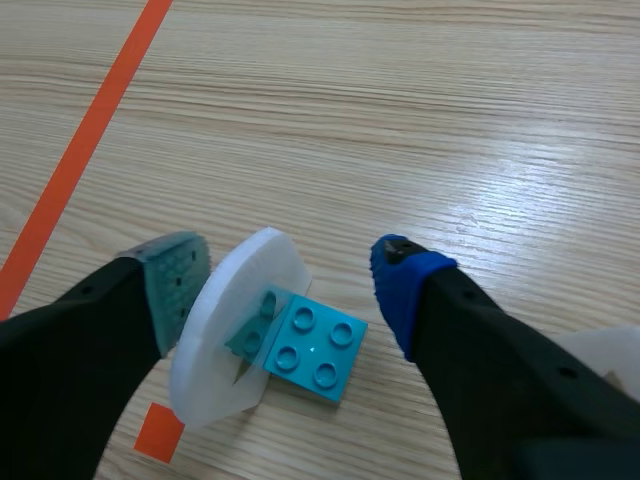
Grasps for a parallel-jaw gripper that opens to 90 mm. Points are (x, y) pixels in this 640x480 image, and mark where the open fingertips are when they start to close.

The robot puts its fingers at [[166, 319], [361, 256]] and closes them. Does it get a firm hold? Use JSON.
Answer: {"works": true}

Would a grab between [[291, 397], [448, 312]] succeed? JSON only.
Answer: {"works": false, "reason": "finger_hits_object"}

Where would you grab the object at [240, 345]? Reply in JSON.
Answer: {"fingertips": [[196, 445], [301, 227]]}

